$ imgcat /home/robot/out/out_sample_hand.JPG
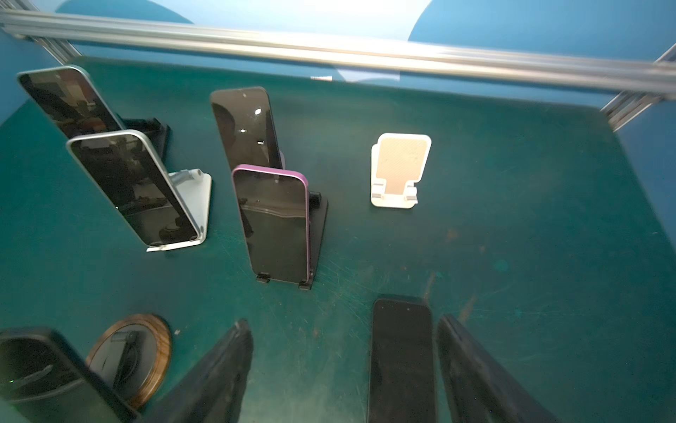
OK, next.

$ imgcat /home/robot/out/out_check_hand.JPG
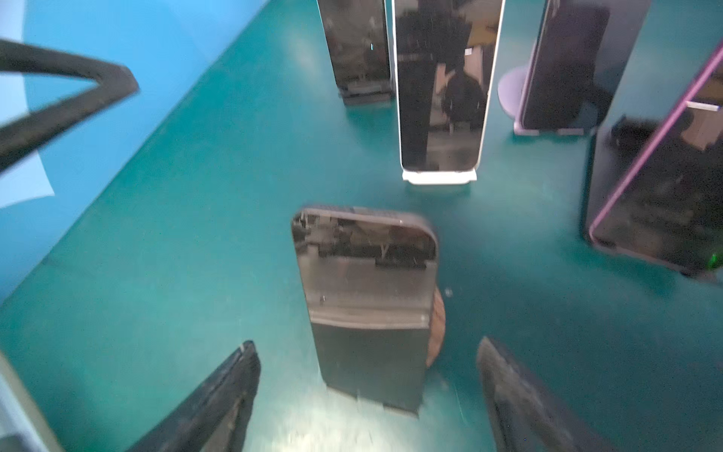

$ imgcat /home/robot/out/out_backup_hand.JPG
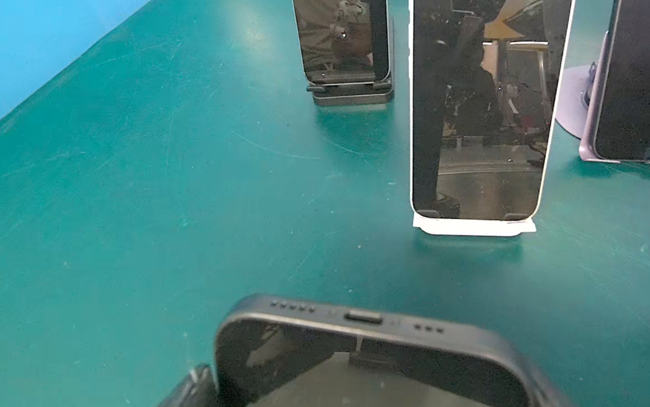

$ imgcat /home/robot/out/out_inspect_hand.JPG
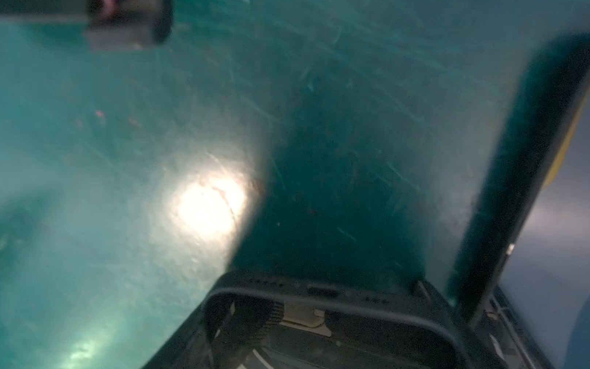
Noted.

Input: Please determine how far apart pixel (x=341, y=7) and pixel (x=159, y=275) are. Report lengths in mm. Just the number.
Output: 111
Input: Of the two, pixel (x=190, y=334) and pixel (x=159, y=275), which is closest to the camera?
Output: pixel (x=190, y=334)
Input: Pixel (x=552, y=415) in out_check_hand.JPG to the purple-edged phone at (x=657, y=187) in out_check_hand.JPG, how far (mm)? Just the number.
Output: 181
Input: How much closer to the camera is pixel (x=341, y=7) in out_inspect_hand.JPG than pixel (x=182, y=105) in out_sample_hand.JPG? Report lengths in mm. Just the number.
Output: 409
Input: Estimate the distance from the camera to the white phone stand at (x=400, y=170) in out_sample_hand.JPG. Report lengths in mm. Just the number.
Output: 322
